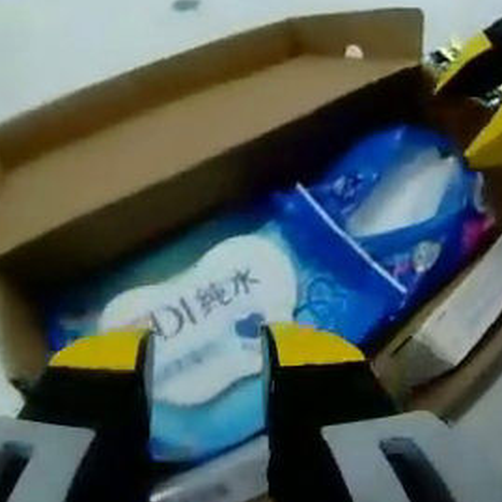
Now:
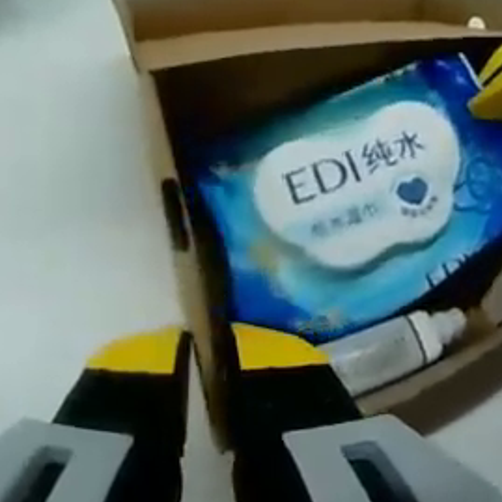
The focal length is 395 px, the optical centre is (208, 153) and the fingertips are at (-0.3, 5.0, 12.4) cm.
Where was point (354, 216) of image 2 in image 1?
[195, 357]
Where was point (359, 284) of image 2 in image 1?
[211, 415]
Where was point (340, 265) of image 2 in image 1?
[189, 402]
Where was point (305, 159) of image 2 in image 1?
[143, 308]
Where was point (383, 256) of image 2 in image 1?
[230, 388]
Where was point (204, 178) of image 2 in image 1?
[58, 333]
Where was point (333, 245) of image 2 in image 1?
[179, 385]
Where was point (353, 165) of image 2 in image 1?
[188, 309]
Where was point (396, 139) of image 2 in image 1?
[229, 277]
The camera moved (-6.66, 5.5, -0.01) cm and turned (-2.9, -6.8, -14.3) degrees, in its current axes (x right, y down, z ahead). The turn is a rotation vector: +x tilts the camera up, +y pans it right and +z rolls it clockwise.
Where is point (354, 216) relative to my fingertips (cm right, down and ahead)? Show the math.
Match in image 1: (195, 357)
Lens distortion: too large to triangulate
Depth by eye ≈ 16.7 cm
Right of the camera ≈ 6.5 cm
Down from the camera ≈ 2.8 cm
From the fingertips = (right, down, depth) - fingertips = (6.5, 2.8, 16.7) - (-0.3, 5.0, 12.4) = (6.8, -2.2, 4.3) cm
Between the fingers? no
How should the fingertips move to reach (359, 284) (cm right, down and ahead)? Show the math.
Match in image 1: (211, 415)
Lens distortion: too large to triangulate
Depth by eye ≈ 16.1 cm
Right of the camera ≈ 6.7 cm
Down from the camera ≈ 5.9 cm
From the fingertips = (right, down, depth) - fingertips = (6.7, 5.9, 16.1) - (-0.3, 5.0, 12.4) = (7.0, 0.9, 3.7) cm
Between the fingers? no
